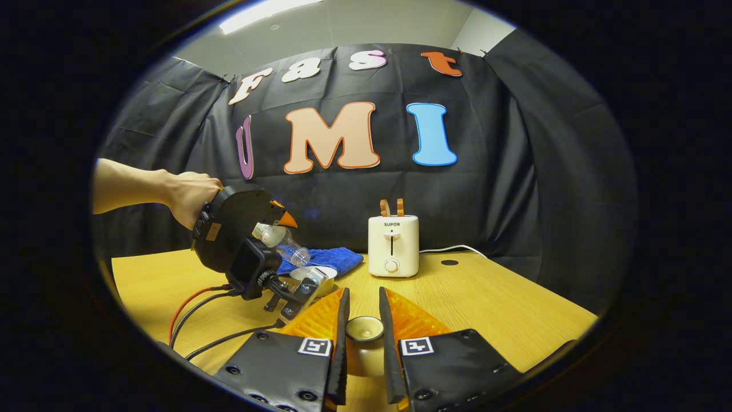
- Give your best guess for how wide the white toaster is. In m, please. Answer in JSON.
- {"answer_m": 0.125}
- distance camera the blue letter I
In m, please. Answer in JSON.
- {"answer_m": 0.597}
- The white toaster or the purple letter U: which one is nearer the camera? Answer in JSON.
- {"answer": "white toaster"}
